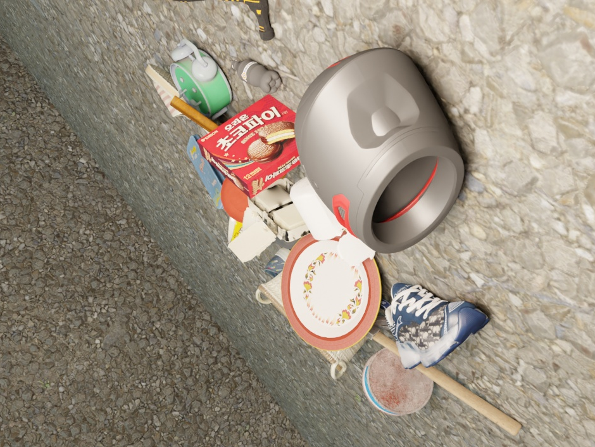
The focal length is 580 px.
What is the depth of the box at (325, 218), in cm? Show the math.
Edge pixels: (292, 186), (362, 263)
True size across the line of sight ≈ 17.7 cm
Size in pixels = sqrt((362 - 292)^2 + (263 - 186)^2) = 104 px
Distance = focal length * true size / size in pixels = 580 * 17.7 / 104 = 98.7 cm
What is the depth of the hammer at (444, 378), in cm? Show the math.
Edge pixels: (373, 334), (519, 431)
True size across the line of sight ≈ 31.3 cm
Size in pixels = sqrt((519 - 373)^2 + (431 - 334)^2) = 175 px
Distance = focal length * true size / size in pixels = 580 * 31.3 / 175 = 103.7 cm
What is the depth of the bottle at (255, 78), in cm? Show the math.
Edge pixels: (234, 63), (280, 86)
True size across the line of sight ≈ 8.3 cm
Size in pixels = sqrt((280 - 234)^2 + (86 - 63)^2) = 51 px
Distance = focal length * true size / size in pixels = 580 * 8.3 / 51 = 94.4 cm
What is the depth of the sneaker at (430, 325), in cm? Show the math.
Edge pixels: (385, 318), (489, 318)
True size across the line of sight ≈ 16.5 cm
Size in pixels = 489 - 385 = 104 px
Distance = focal length * true size / size in pixels = 580 * 16.5 / 104 = 92.0 cm
